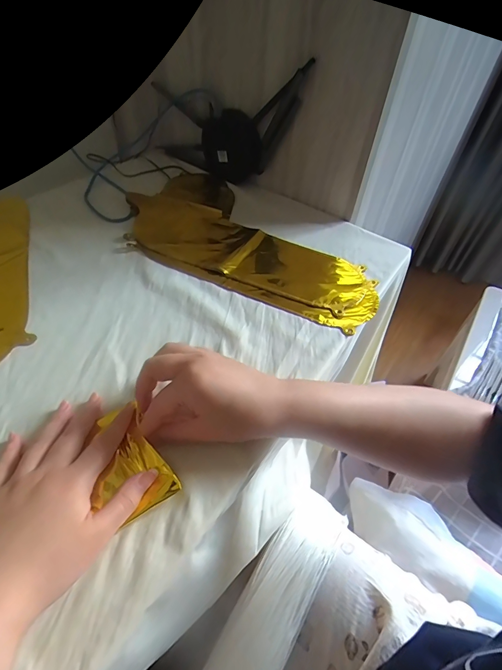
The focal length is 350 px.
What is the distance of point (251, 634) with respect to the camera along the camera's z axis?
1.247 feet

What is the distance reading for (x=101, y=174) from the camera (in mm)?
644

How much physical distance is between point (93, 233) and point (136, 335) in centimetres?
22.4

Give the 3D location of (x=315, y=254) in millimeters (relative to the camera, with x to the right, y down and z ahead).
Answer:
(97, -122, 536)

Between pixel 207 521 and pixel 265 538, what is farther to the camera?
pixel 265 538

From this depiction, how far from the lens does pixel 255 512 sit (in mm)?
417

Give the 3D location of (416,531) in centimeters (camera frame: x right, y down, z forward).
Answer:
(25.8, 30.7, 55.5)

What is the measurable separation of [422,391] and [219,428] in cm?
21.4

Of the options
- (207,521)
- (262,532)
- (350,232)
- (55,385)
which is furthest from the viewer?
(350,232)

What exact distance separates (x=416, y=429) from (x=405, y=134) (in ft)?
1.848

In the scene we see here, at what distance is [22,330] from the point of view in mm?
400

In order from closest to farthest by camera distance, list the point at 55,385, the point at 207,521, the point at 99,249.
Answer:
the point at 207,521 → the point at 55,385 → the point at 99,249

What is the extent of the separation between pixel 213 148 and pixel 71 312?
0.407 metres

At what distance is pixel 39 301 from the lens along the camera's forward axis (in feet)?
1.411

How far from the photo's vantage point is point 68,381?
14.16 inches

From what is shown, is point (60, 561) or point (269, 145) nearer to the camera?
point (60, 561)

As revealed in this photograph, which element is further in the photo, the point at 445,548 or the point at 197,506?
the point at 445,548

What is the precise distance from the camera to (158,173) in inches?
26.48

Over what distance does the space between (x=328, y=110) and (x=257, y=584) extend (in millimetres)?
636

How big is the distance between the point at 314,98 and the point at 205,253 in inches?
11.01

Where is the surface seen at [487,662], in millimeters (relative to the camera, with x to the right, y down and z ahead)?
(144, 199, 216)

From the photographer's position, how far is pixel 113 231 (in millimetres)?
539

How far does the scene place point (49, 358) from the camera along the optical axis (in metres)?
0.379
